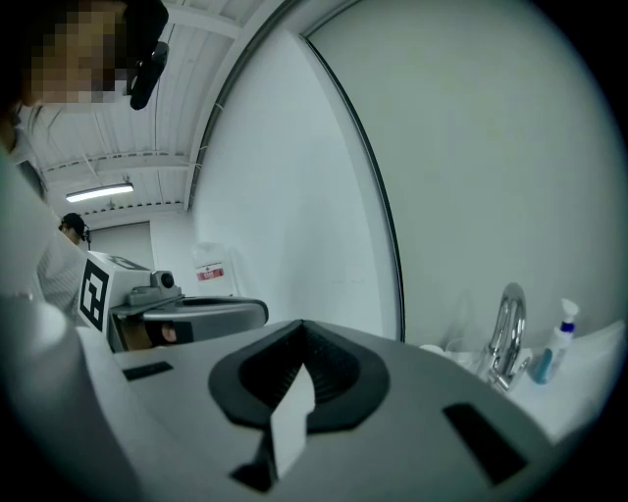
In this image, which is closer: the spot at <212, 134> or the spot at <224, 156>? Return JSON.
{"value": "spot at <224, 156>"}
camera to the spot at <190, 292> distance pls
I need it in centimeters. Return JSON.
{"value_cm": 288.5}
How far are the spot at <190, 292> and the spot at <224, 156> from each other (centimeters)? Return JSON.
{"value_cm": 333.1}
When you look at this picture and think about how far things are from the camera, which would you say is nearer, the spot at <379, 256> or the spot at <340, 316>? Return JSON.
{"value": "spot at <379, 256>"}
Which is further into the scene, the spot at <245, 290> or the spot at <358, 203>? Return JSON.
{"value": "spot at <245, 290>"}
